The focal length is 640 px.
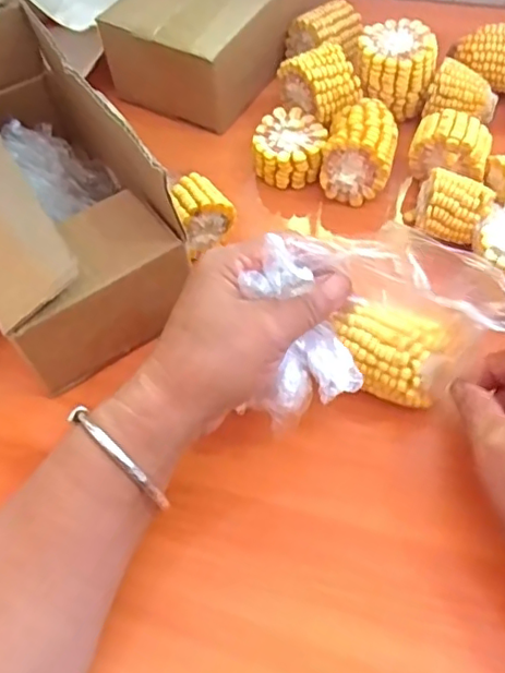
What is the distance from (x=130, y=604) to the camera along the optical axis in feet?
1.089

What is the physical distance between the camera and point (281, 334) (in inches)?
12.19

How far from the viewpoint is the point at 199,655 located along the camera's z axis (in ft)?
1.064

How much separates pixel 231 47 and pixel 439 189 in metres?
0.200

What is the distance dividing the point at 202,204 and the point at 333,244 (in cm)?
13.2

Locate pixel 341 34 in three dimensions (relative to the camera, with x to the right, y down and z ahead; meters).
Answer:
(0.074, -0.251, 0.518)

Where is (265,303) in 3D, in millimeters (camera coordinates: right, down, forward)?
(6, -16, 314)

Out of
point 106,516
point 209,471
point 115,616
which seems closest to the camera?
point 106,516

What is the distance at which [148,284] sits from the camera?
1.231 feet

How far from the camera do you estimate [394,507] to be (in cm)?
34.9

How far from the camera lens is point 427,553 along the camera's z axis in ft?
1.091

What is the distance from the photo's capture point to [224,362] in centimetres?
30.0

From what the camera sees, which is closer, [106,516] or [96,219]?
[106,516]

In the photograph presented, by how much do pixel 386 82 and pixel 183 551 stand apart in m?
0.361

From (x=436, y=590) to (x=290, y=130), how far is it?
32.8 cm

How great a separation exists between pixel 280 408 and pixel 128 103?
0.355 m

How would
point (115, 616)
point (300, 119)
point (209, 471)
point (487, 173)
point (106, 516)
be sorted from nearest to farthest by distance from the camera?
1. point (106, 516)
2. point (115, 616)
3. point (209, 471)
4. point (487, 173)
5. point (300, 119)

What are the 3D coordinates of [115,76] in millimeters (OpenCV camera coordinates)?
(-118, -223, 543)

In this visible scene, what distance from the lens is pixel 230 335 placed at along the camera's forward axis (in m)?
0.304

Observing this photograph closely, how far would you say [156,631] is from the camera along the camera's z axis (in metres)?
0.328

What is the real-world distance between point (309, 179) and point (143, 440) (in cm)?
26.0

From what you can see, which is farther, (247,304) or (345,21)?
(345,21)

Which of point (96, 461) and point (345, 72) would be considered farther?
point (345, 72)
